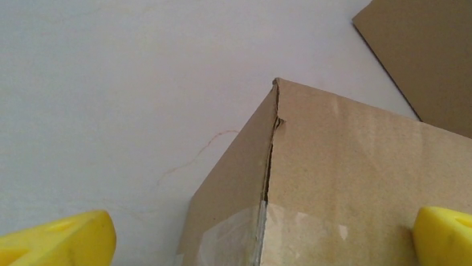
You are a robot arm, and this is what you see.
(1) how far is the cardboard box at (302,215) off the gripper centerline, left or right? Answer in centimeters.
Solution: right by 1.0
